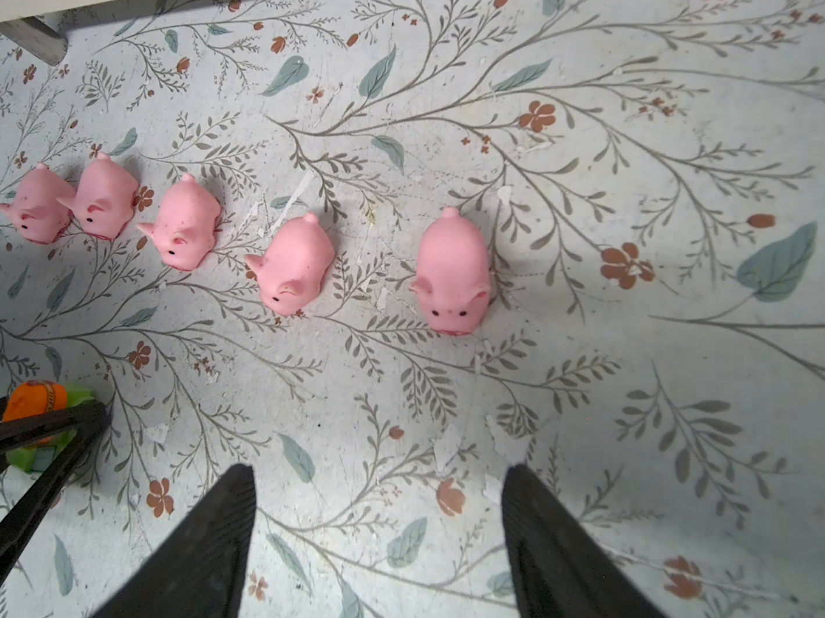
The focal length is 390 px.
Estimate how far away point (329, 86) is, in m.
0.229
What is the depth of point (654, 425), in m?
0.146
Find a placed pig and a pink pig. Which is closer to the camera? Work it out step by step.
Placed pig: at (100, 205), depth ≈ 23.7 cm
Pink pig: at (451, 287), depth ≈ 15.7 cm
Comparison: 15.7 < 23.7
Closer: pink pig
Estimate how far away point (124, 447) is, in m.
0.220
